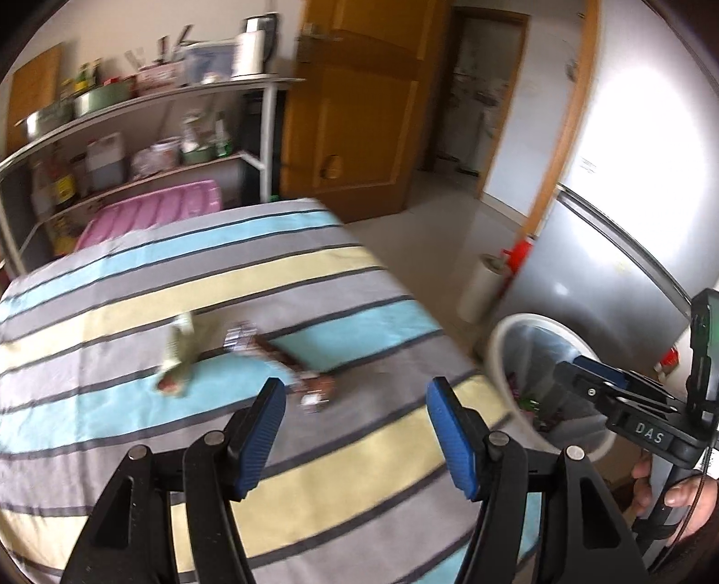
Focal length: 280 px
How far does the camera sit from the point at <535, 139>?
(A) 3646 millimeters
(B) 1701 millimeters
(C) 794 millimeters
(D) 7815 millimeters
(B) 1701 millimeters
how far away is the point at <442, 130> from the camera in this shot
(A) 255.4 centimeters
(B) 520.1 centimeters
(A) 255.4 centimeters
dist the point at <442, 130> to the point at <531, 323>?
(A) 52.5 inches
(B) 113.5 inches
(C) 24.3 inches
(B) 113.5 inches
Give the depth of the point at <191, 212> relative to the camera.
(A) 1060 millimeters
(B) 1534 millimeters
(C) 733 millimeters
(C) 733 millimeters
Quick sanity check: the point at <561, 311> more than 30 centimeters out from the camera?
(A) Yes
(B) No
(A) Yes
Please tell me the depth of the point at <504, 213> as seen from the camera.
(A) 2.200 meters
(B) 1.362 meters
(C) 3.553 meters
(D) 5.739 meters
(A) 2.200 meters
